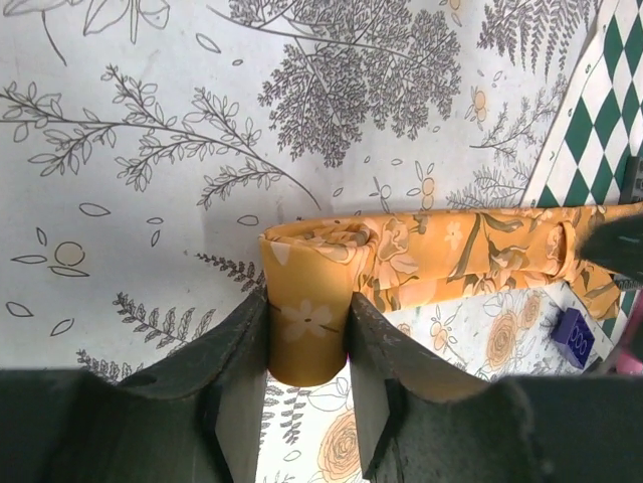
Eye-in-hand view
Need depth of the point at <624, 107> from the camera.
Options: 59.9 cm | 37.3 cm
37.3 cm
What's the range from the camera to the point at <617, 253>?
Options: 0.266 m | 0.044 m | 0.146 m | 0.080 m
0.146 m
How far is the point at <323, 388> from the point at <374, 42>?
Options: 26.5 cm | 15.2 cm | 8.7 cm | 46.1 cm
15.2 cm
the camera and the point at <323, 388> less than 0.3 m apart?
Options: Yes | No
Yes
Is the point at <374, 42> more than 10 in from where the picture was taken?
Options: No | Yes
No
